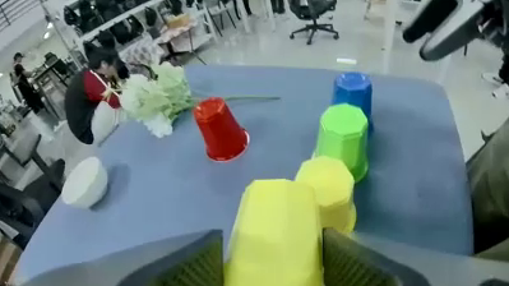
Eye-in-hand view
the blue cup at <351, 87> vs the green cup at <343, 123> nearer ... the green cup
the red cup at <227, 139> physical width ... 5.3 centimeters
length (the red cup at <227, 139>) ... 9.5 centimeters
